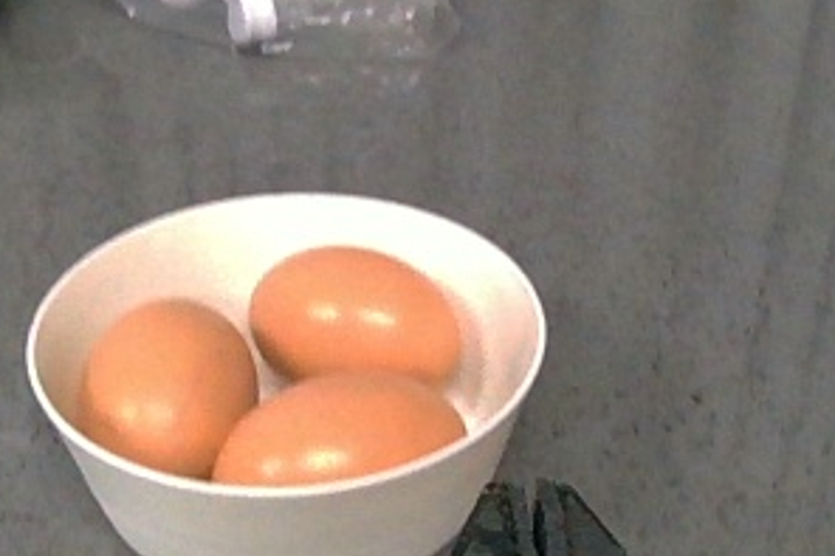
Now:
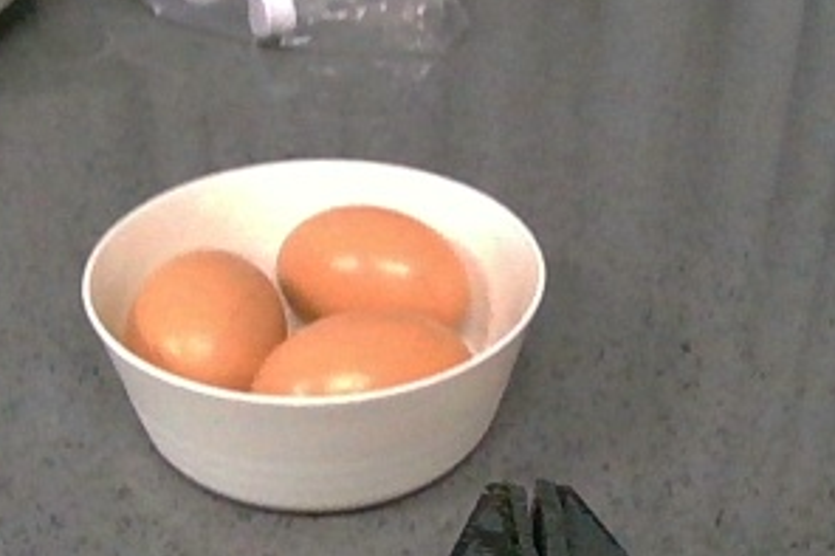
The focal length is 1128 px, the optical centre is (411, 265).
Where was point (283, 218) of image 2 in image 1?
[256, 260]
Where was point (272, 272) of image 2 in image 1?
[243, 323]
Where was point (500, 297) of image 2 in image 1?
[496, 352]
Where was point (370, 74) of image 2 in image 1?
[356, 84]
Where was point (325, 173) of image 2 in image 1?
[303, 209]
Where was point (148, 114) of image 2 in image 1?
[117, 128]
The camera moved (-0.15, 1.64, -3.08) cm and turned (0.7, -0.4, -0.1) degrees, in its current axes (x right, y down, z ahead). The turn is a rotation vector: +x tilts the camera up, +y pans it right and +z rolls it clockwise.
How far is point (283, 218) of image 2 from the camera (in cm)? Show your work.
In image 1: (256, 260)
Lens distortion: small
With the camera's turn undone = (256, 260) rotated by (-0.7, 0.4, 0.1) degrees = (264, 274)
Shift in y = 274 - 218 = 56 px
Pixels from centre = 274 - 265 = 9 px
Depth = (focal length * move down - pixels from centre * move ahead) / shift = (1128 * 1.64 - 9 * (-3.08)) / 56 = (1849.92 - (-27.72)) / 56 = 1877.64 / 56 = 33.5 cm
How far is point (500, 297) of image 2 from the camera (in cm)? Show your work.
In image 1: (496, 352)
Lens distortion: small
With the camera's turn undone = (496, 352) rotated by (-0.7, 0.4, 0.1) degrees = (504, 366)
Shift in y = 366 - 297 = 69 px
Pixels from centre = 366 - 265 = 101 px
Depth = (focal length * move down - pixels from centre * move ahead) / shift = (1128 * 1.64 - 101 * (-3.08)) / 69 = (1849.92 - (-311.08)) / 69 = 2161 / 69 = 31.3 cm
